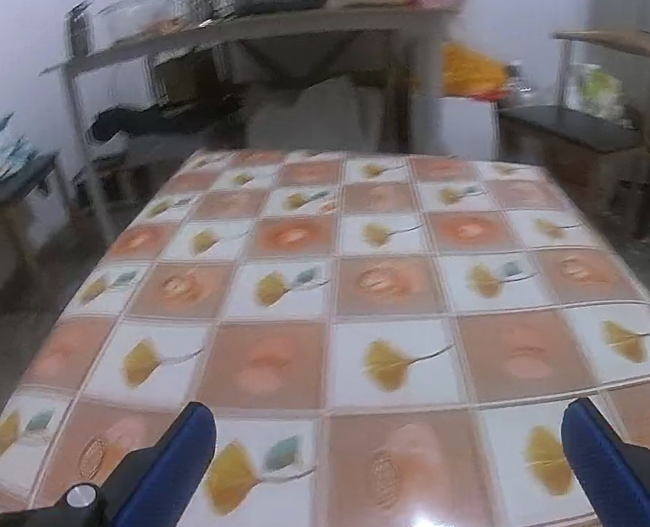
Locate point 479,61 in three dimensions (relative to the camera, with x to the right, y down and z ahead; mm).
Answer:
(729, -1021, 1898)

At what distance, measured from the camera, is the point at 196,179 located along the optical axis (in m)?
0.67

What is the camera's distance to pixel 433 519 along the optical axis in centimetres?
20.4

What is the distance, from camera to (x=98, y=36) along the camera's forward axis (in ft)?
3.62

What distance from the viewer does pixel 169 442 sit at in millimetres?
92

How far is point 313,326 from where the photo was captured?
1.158 feet

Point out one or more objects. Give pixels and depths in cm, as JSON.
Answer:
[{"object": "table", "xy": [373, 274], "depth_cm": 40.8}]

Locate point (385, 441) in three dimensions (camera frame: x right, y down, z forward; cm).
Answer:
(3.6, 11.1, 25.3)

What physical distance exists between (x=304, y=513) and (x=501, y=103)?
1906 mm

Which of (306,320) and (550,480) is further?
(306,320)

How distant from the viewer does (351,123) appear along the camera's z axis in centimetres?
157.9

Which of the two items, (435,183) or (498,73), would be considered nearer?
(435,183)

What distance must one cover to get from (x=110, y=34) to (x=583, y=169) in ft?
5.53

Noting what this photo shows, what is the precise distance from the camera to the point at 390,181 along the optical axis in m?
0.59

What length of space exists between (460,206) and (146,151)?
115.1 centimetres

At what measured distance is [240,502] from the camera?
0.23 m

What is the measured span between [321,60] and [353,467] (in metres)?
1.92

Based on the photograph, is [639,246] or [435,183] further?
[639,246]
